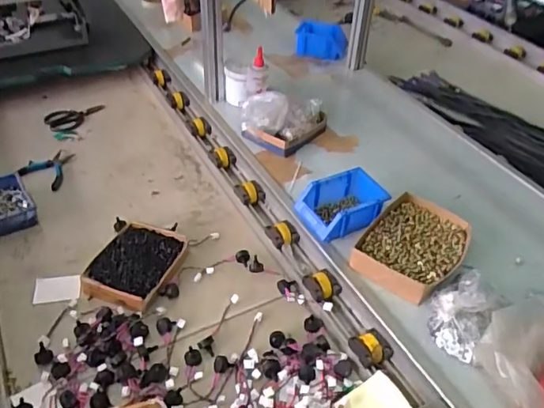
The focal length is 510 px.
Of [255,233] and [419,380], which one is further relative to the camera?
[255,233]

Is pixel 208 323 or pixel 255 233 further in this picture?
pixel 255 233

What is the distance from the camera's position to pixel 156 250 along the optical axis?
0.97 meters

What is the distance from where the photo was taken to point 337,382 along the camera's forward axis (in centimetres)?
81.4

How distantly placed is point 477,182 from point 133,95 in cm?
94.2

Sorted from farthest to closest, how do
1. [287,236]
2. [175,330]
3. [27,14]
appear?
[27,14] → [287,236] → [175,330]

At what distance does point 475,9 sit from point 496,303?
4.927 ft

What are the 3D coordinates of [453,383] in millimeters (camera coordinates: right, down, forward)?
(274, 271, 765)

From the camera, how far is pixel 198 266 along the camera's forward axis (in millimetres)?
1009

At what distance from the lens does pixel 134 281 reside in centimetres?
91.2

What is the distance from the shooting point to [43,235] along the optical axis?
1031 mm

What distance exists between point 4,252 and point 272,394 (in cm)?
59.6

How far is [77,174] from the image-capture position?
1173 mm

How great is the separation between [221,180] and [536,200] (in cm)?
67.4

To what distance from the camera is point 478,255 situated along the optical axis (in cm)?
99.3

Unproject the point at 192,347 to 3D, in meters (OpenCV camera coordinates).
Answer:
(-0.133, 0.240, 0.848)

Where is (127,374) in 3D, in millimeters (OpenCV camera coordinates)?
(-230, 271, 805)

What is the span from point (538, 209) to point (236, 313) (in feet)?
2.07

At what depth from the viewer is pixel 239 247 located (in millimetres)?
1020

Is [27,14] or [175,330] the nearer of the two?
[175,330]

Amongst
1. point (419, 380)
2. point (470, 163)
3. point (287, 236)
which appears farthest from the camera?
point (470, 163)

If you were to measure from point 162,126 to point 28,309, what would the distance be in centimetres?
60.3

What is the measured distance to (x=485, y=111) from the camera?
1.47 meters
